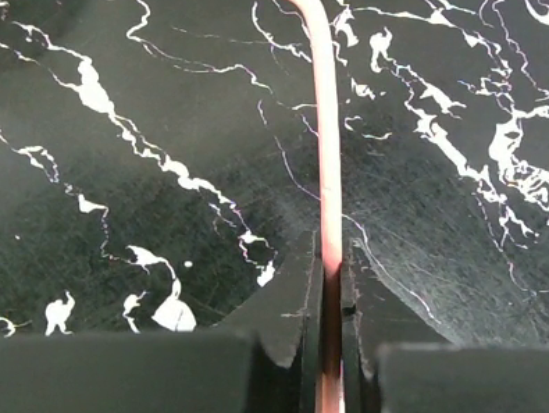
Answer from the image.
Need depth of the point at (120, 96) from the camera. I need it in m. Roughly 0.256m from the viewpoint.
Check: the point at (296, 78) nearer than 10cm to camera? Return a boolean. False
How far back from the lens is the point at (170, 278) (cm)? About 24.4cm.
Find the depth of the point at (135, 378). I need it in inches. 1.4in, roughly.
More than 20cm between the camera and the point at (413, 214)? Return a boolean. True
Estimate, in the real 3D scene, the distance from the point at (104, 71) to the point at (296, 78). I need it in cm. Close to 8.8cm.
